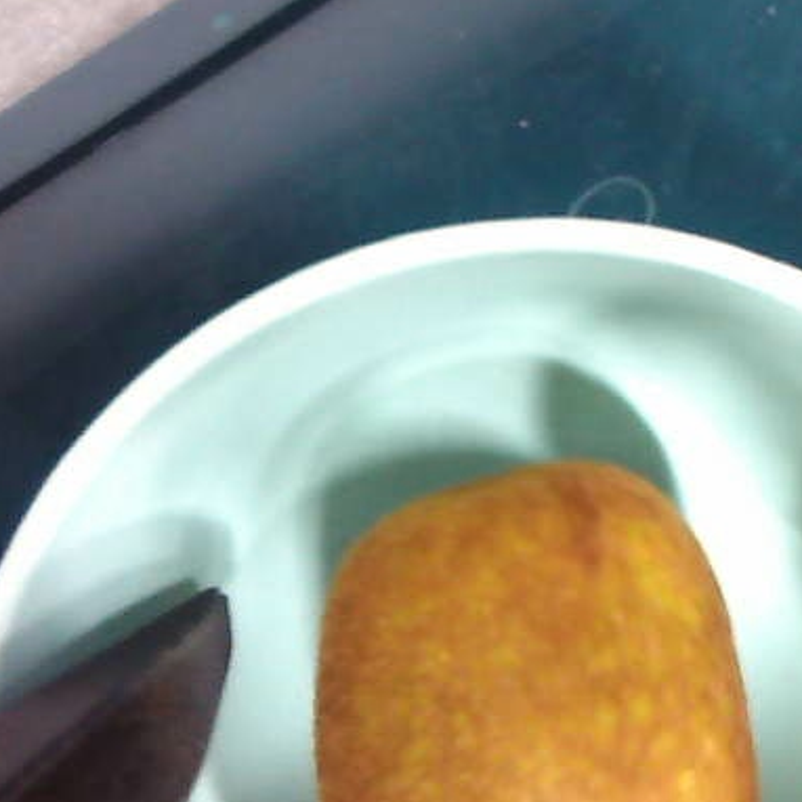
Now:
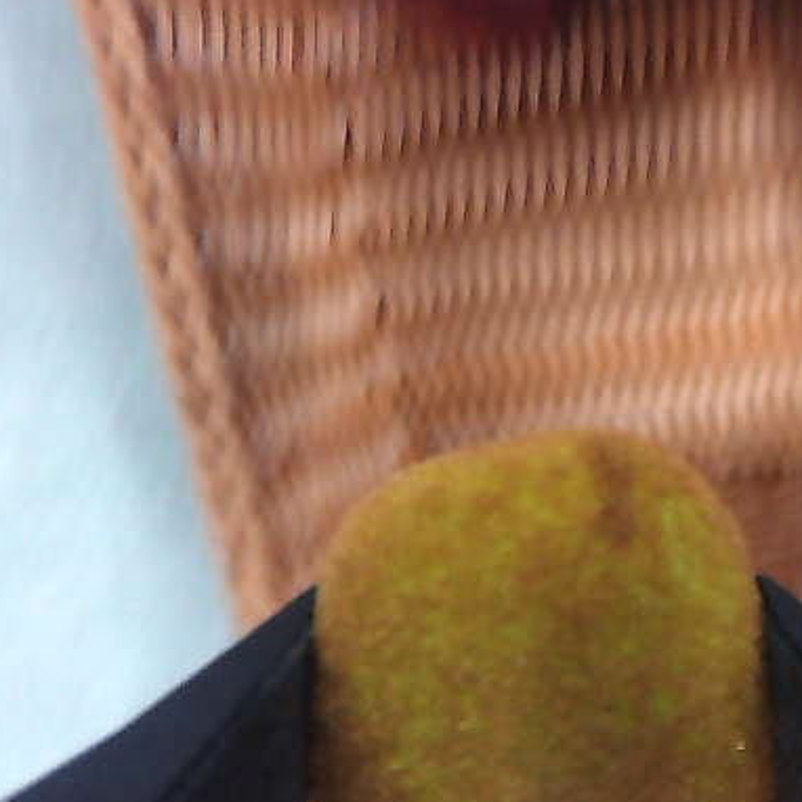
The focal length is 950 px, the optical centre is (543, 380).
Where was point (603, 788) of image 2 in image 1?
moved
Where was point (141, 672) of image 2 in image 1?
out of view
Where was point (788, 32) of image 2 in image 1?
out of view
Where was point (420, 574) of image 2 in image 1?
moved
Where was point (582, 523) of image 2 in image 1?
moved
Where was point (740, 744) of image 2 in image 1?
moved
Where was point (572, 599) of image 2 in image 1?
moved
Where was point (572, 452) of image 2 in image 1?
moved
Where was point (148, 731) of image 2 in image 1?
on the gripper
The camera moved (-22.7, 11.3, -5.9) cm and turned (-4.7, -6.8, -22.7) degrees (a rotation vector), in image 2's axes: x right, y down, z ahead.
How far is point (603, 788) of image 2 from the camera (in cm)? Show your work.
Same point in image 1: it moved, so can't triangulate
Estimated depth ≈ 9.5 cm
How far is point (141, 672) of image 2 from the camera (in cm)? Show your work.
Same point in image 1: out of view, so can't triangulate
Estimated depth ≈ 28.9 cm
